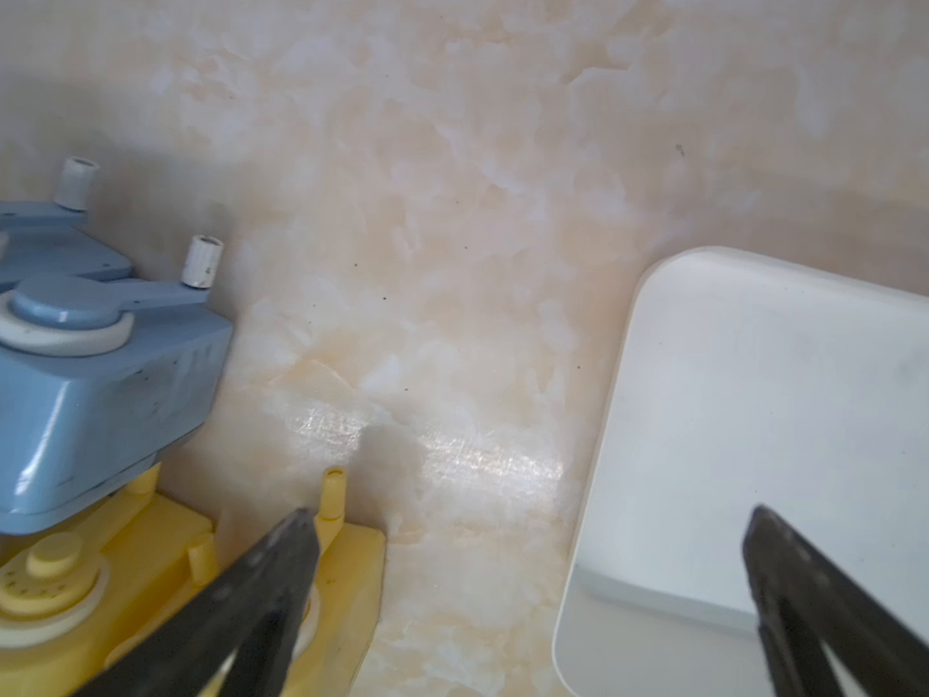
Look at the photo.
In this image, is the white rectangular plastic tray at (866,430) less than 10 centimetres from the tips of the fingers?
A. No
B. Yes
A

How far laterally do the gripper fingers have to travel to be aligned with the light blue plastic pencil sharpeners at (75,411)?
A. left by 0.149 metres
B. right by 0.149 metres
A

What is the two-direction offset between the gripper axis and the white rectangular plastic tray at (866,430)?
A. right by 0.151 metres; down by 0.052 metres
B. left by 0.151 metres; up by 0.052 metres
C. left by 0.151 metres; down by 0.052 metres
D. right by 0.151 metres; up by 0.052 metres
A

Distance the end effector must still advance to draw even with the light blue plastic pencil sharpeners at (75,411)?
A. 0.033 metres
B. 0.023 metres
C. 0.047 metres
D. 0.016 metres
C

